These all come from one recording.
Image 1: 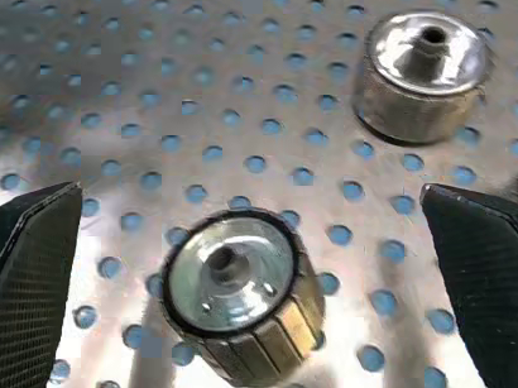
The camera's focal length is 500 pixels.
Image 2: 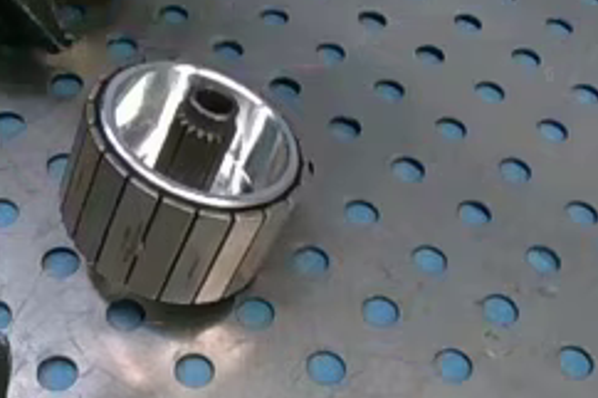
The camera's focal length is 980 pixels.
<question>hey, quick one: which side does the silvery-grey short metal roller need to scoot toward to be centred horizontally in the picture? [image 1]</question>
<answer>Left</answer>
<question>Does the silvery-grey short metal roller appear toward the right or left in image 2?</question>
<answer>Left</answer>
